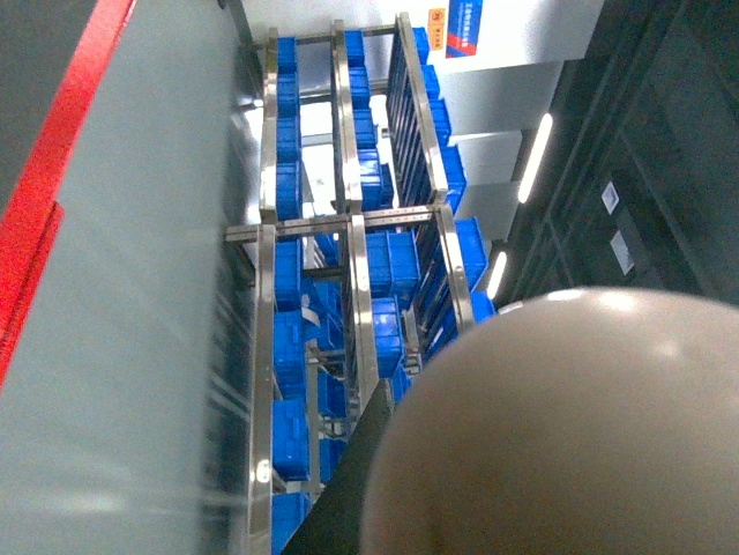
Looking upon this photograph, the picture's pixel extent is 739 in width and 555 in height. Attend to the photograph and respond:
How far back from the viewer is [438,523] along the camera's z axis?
2.80 inches

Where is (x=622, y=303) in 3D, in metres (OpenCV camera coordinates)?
(0.042, 0.002, 0.080)

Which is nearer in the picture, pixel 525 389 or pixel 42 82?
pixel 525 389

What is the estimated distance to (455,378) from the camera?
0.080 metres

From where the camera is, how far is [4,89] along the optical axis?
257mm

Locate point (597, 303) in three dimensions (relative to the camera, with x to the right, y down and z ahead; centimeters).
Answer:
(3.9, 0.3, 8.2)

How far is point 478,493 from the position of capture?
6.8 cm

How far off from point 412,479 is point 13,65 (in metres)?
0.326

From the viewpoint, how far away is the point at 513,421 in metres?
0.071

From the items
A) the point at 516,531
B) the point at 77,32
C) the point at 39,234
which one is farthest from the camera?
the point at 77,32

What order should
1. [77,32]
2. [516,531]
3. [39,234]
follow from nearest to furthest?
[516,531] → [39,234] → [77,32]

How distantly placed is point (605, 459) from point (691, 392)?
16mm

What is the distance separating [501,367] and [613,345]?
1.8 centimetres

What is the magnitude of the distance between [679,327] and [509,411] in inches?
1.20

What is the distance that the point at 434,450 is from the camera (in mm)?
76

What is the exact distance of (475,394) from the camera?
0.250ft

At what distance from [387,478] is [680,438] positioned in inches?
1.83

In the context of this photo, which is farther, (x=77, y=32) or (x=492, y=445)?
(x=77, y=32)

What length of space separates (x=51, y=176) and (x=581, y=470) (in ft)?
1.054

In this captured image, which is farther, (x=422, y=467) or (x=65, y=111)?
(x=65, y=111)

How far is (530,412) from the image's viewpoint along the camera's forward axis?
7.1 centimetres

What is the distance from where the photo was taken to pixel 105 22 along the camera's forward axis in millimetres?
359

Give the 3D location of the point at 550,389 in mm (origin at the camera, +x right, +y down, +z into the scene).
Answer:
(26, 15, 72)
